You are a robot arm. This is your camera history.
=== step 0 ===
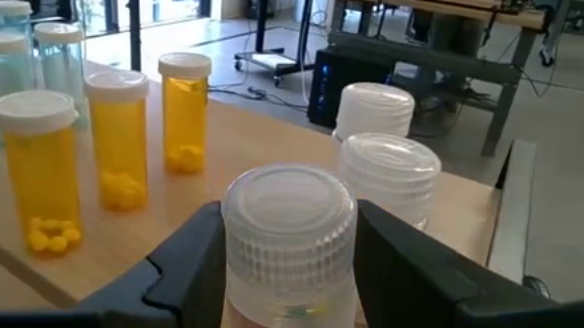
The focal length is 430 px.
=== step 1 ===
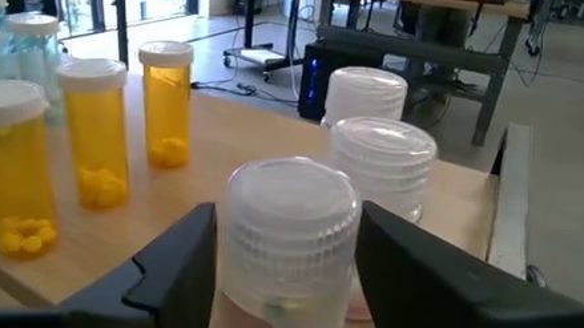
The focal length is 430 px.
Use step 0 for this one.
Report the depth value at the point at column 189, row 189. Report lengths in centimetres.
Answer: 21.8 cm
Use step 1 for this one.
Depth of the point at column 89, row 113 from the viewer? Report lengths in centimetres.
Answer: 15.8 cm
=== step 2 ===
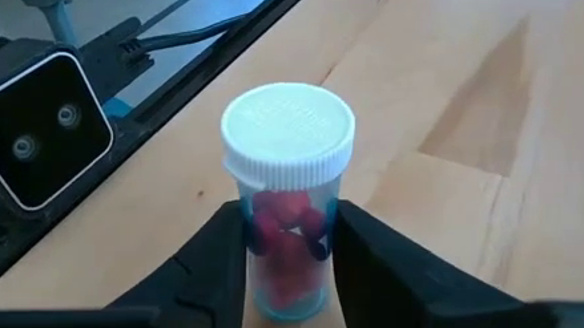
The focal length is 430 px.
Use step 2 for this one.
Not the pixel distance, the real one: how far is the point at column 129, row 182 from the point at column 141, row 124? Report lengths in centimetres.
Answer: 3.2 cm
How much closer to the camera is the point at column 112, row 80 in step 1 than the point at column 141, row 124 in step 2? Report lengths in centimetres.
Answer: 2.7 cm
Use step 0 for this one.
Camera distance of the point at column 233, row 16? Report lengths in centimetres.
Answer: 503.0 cm
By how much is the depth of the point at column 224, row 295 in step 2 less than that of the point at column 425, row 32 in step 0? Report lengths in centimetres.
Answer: 300.8 cm
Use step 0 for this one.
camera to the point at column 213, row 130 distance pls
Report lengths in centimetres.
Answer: 28.3 cm
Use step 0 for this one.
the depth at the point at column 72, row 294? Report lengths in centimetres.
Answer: 14.8 cm
